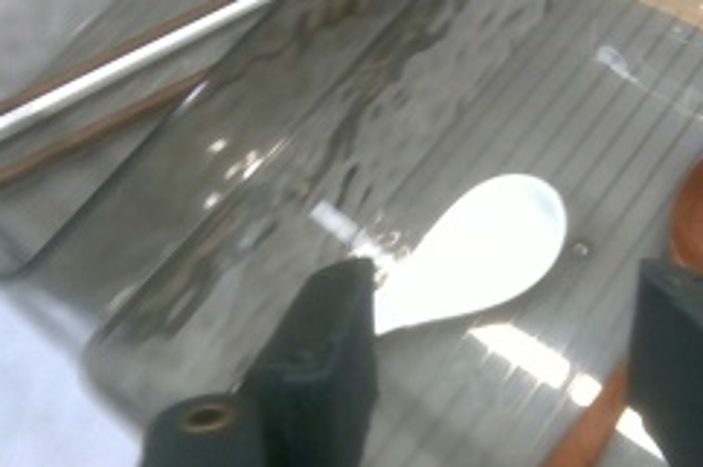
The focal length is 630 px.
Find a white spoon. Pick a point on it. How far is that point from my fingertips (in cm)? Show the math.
Where the fingertips would meet: at (496, 302), depth: about 11.2 cm
White spoon: at (483, 256), depth: about 22.0 cm
Ahead = object depth - fingertip depth = 22.0 - 11.2 = 10.8 cm
Right of the fingertips: about 0.4 cm
Down from the fingertips: about -0.9 cm
Distance = sqrt(ahead^2 + right^2 + down^2) = sqrt(10.8^2 + 0.4^2 + (-0.9)^2) = 10.8 cm
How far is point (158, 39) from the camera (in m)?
0.287
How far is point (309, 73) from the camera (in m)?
0.279
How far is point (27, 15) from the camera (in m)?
0.282
